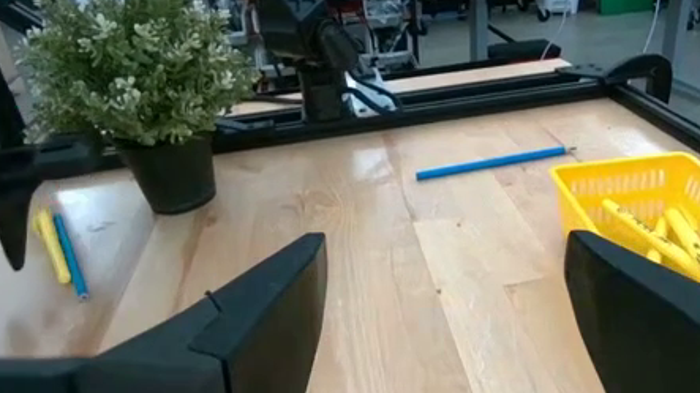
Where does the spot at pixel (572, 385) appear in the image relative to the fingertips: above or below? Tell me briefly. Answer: The spot at pixel (572, 385) appears below the fingertips in the image.
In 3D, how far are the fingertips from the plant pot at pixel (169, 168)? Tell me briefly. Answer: Something like 40.7 centimetres.
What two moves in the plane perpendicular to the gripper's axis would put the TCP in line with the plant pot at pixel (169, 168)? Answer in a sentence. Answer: It's 21.5 centimetres to the left and 10.8 centimetres down in the gripper's frame.
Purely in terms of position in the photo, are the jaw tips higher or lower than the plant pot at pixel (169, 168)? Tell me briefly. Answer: The jaw tips are lower in the photo.
